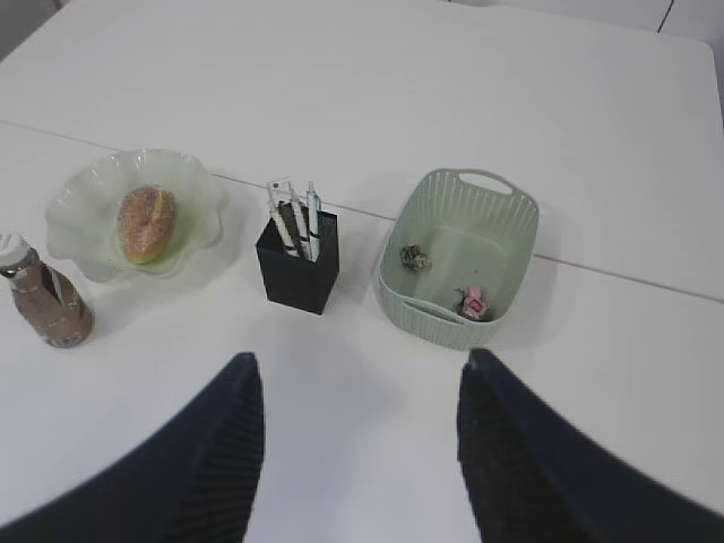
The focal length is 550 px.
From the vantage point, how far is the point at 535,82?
95.5cm

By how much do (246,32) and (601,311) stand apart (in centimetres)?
78.5

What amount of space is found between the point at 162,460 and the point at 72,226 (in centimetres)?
73.1

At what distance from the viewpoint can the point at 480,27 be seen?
105.1 cm

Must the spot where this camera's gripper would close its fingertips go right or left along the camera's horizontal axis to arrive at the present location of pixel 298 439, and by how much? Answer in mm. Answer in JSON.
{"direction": "left", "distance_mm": 68}

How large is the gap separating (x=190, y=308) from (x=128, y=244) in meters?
0.11

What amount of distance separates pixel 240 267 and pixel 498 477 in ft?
2.15

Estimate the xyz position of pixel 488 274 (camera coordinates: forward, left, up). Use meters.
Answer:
(0.713, -0.159, -0.032)

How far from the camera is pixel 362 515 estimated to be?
54.2 cm

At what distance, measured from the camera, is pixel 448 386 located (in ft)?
2.04

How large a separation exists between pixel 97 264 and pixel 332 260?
0.29 meters

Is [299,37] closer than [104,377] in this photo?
No

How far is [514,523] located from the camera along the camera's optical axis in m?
0.09

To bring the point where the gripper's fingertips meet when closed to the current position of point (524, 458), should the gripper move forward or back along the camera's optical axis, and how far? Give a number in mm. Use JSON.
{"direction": "back", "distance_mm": 40}

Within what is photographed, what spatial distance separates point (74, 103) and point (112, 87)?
0.217 ft

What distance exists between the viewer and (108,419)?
1.967ft

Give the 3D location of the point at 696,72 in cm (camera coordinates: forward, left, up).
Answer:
(97.5, -57.9, 30.8)

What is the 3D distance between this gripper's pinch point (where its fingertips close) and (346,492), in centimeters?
48.5

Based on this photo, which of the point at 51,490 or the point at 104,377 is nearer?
the point at 51,490

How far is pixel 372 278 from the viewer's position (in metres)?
0.71

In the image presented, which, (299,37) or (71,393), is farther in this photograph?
(299,37)

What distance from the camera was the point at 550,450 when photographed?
0.08m

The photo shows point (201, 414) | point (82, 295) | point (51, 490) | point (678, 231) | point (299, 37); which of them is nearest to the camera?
point (201, 414)

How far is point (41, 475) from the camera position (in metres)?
0.56

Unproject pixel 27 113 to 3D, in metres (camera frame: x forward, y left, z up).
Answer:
(0.903, 0.542, 0.220)

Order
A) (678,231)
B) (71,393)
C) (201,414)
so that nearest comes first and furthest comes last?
(201,414), (71,393), (678,231)

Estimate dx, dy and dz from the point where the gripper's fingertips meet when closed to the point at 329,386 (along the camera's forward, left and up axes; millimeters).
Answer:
(502, 37, -128)
